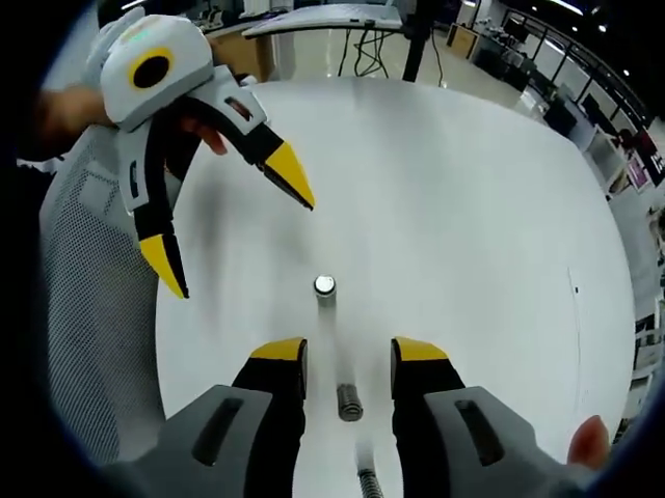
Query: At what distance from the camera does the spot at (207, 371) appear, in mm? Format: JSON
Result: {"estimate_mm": 152}
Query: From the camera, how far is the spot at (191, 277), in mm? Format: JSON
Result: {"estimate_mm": 188}
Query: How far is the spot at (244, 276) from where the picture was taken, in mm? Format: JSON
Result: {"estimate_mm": 192}
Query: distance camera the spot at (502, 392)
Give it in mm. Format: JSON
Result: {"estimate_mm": 146}
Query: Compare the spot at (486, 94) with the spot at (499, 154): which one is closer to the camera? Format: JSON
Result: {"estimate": "spot at (499, 154)"}
